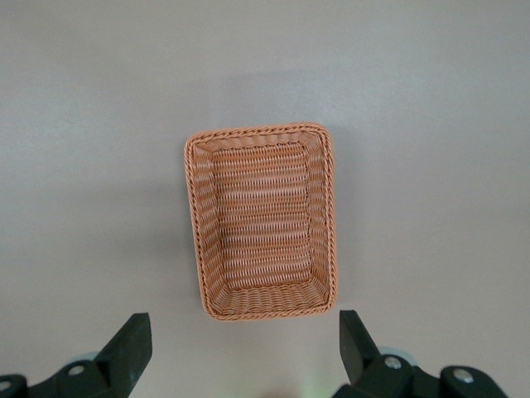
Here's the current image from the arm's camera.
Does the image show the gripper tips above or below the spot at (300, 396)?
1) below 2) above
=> 2
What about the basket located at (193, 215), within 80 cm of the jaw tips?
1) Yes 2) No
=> 1
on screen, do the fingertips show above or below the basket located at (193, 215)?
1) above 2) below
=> 2
